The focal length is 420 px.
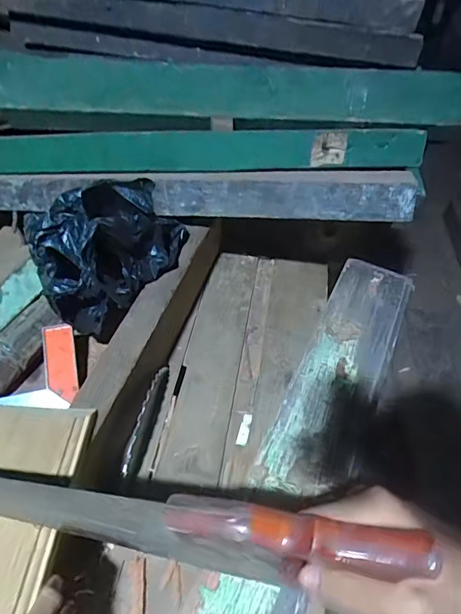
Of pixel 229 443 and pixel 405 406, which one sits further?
pixel 405 406

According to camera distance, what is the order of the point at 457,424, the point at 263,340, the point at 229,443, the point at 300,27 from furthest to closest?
the point at 457,424, the point at 300,27, the point at 263,340, the point at 229,443

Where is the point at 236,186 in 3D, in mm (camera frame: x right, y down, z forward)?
(9, -169, 593)

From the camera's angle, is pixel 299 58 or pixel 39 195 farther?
pixel 299 58

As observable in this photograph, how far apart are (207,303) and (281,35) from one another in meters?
0.530

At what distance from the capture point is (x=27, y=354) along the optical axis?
569mm

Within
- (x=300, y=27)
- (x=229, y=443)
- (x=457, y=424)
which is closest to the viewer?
(x=229, y=443)

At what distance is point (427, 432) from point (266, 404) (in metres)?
1.138

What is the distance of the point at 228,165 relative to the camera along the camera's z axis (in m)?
0.734

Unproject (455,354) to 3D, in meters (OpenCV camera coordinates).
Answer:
(0.904, 0.190, 1.697)

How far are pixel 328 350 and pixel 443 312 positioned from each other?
149.6 cm

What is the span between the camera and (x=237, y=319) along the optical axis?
0.705 metres

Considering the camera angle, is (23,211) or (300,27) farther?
(300,27)

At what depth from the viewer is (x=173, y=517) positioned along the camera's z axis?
0.250 meters

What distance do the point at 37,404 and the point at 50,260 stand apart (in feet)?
0.607

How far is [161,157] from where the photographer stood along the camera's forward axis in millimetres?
720

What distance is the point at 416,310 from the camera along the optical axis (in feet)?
6.140

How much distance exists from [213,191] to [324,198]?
6.19 inches

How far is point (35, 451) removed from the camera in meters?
0.392

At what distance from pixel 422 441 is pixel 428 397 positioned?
0.164 m

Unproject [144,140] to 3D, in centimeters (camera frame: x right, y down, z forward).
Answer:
(-14.0, -27.3, 69.1)

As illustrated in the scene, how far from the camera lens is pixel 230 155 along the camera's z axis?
71.5 cm

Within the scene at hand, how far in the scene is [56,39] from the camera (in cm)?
83.5
